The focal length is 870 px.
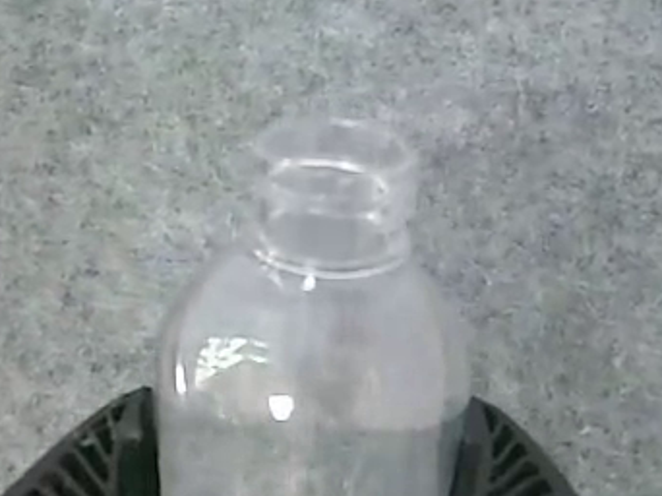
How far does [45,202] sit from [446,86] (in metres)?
0.123

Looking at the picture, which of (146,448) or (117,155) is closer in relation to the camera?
(146,448)

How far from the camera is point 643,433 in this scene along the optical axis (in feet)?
0.743

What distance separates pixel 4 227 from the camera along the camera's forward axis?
0.246 meters

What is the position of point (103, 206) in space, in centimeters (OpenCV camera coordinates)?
(-6.5, -1.2, 24.9)

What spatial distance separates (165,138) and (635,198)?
0.451ft

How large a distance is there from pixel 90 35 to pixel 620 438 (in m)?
0.194

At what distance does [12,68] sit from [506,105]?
150 millimetres

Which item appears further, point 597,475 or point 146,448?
point 597,475

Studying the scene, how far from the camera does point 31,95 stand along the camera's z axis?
0.263 meters

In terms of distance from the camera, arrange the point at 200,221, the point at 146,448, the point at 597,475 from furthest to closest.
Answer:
the point at 200,221
the point at 597,475
the point at 146,448

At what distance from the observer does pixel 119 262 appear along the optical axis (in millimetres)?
242

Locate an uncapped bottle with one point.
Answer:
(320, 324)

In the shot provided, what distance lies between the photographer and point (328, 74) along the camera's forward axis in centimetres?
26.8

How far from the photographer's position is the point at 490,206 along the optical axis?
9.90 inches

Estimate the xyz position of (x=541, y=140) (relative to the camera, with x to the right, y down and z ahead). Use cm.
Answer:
(6.2, -3.2, 26.0)

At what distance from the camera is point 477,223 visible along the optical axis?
24.9 cm

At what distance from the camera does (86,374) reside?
229 millimetres
